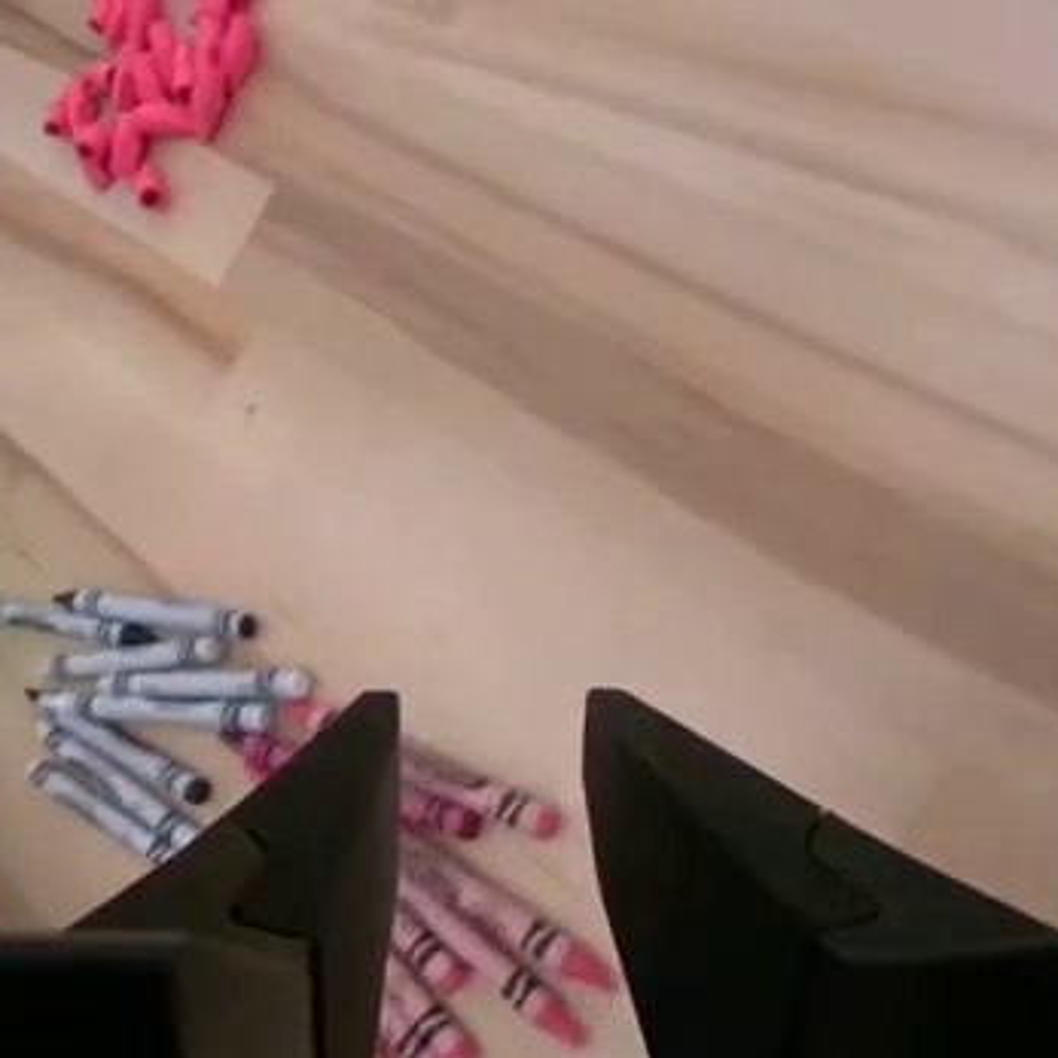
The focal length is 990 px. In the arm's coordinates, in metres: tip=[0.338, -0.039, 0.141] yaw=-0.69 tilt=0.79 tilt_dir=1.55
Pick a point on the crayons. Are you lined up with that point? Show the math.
Crayons: at (178, 711)
Spot straight below the gripper: (786, 760)
Error right in the picture ≈ -0.182 m
Error up in the picture ≈ 0.017 m
Picture right, in the arm's axes = (cos(yaw), sin(yaw)) = (cos(-0.69), sin(-0.69)) = (0.771, -0.637)
Picture up, in the arm's axes = (-sin(yaw), cos(yaw)) = (0.637, 0.771)
Move = error right * picture right + error up * picture up = -0.182 * (0.771, -0.637) + 0.017 * (0.637, 0.771) = (-0.129, 0.129) m
New position = tip + move = (0.338, -0.039) + (-0.129, 0.129) = (0.209, 0.090) m
Distance to move = sqrt((-0.129)^2 + 0.129^2) = 0.182 m
Lined up (within 0.02 m)? 0.182 >= 0.02, so no
